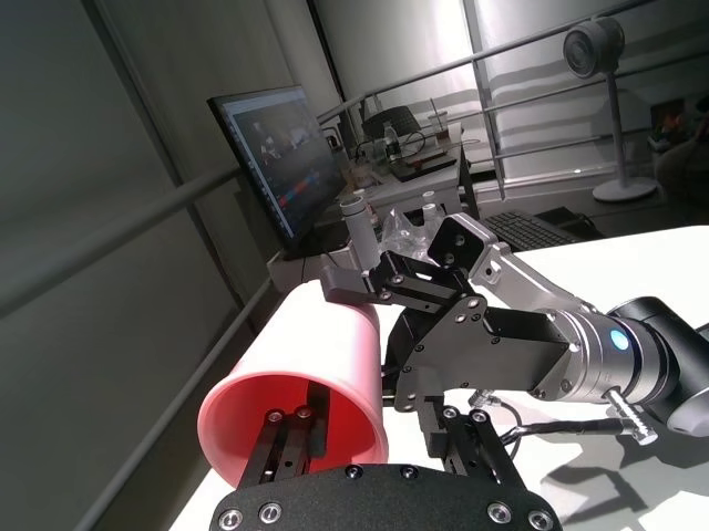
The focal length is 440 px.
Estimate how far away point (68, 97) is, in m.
1.01
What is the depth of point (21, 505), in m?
0.73
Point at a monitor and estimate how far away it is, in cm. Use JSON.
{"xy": [278, 155], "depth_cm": 110.7}
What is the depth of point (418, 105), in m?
3.22
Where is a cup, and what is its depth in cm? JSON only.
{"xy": [311, 377], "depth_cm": 13.3}
